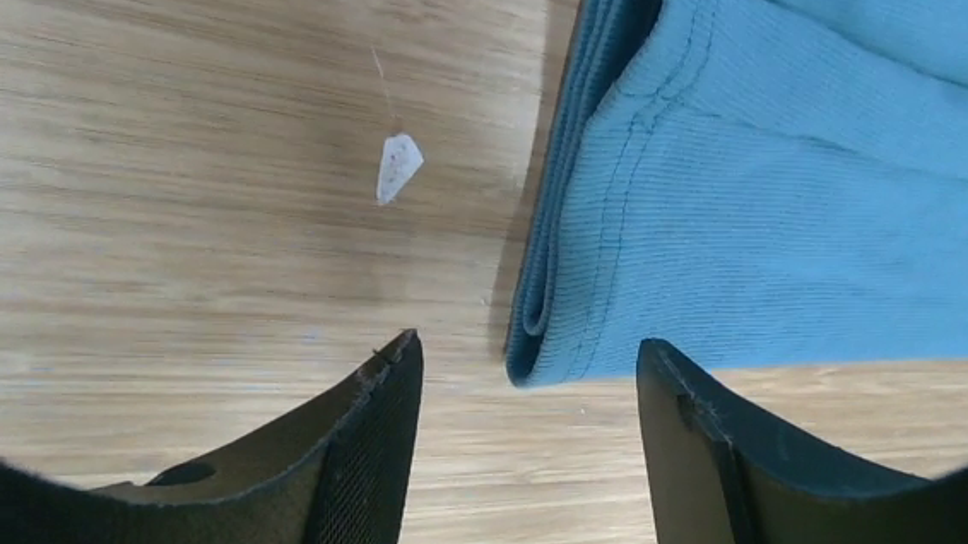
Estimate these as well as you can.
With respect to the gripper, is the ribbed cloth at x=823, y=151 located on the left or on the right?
right

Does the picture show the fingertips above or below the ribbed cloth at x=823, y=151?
below

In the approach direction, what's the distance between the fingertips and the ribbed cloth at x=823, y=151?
approximately 2.2 in

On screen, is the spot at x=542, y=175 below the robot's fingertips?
no

